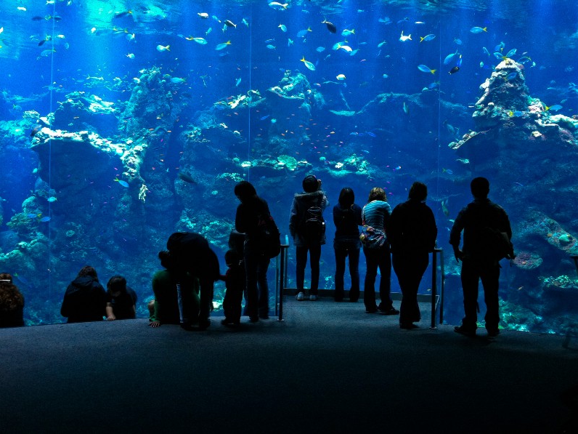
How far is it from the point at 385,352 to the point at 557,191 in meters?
21.3

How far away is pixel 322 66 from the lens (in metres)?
34.1

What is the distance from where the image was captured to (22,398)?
2.96 meters

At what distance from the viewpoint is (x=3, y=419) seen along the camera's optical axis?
2590 millimetres

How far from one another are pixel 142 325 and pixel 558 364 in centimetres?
446

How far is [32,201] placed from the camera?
963 inches

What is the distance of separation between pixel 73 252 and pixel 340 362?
23510 mm

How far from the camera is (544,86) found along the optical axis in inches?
1437

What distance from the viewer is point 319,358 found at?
410 cm

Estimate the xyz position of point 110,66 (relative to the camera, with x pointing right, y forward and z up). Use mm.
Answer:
(-16270, 41812, 13661)

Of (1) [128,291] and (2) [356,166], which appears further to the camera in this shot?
(2) [356,166]

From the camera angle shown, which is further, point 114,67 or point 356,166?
point 114,67

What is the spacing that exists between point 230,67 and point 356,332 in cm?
3007

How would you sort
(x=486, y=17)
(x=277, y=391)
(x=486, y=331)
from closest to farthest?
(x=277, y=391)
(x=486, y=331)
(x=486, y=17)

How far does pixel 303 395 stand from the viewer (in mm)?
3061

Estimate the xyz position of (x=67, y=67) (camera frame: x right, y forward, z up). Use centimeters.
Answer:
(-2096, 4347, 1413)

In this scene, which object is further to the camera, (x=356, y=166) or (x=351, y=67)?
(x=351, y=67)

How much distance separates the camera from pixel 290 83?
2698 centimetres

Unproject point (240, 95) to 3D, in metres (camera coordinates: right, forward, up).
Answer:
(-2.78, 26.47, 6.98)

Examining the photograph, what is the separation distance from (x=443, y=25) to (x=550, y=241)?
18826mm

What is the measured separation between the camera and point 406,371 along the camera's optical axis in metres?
3.66

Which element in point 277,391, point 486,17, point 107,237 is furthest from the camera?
point 486,17

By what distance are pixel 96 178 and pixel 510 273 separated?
2167 centimetres
